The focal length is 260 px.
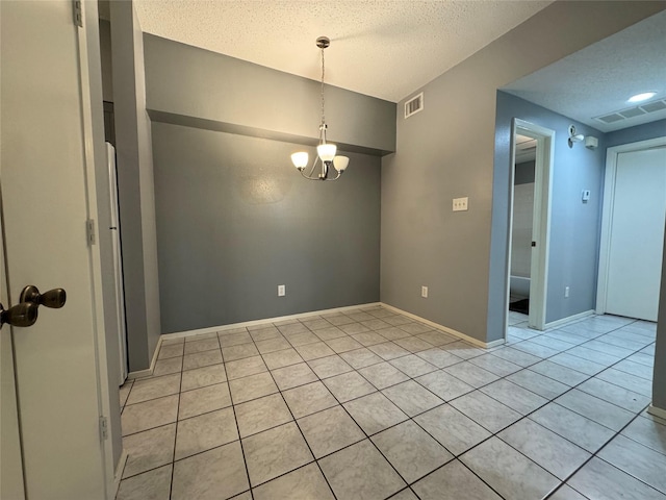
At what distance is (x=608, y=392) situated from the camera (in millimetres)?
1869

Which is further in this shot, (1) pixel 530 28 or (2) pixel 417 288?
(2) pixel 417 288

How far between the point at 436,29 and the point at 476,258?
6.88ft

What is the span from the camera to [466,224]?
8.79 feet

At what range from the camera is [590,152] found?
10.9ft

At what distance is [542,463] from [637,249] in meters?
3.66

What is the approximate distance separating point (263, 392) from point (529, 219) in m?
5.35

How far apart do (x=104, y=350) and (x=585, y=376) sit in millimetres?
3185

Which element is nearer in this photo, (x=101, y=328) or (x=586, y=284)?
(x=101, y=328)

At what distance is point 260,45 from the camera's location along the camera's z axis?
243 centimetres

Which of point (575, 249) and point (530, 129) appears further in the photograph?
point (575, 249)

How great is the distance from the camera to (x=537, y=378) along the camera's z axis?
2047 mm

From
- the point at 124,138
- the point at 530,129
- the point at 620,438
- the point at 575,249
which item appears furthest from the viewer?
the point at 575,249

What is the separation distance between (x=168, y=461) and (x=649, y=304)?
525 centimetres

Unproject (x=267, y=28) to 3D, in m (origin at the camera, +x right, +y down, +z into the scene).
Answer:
(-0.56, -1.90, 2.22)

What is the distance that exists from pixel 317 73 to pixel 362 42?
659 millimetres

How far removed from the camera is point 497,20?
83.0 inches

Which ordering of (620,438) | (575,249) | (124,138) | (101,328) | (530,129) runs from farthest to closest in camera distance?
(575,249)
(530,129)
(124,138)
(620,438)
(101,328)

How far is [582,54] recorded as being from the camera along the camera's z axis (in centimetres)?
189

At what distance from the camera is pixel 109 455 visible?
1.05 metres

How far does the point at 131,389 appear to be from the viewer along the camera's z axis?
1.91 metres

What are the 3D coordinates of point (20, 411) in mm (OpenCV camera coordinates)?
(-749, 387, 618)

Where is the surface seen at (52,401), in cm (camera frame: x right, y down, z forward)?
(-80, 43, 73)
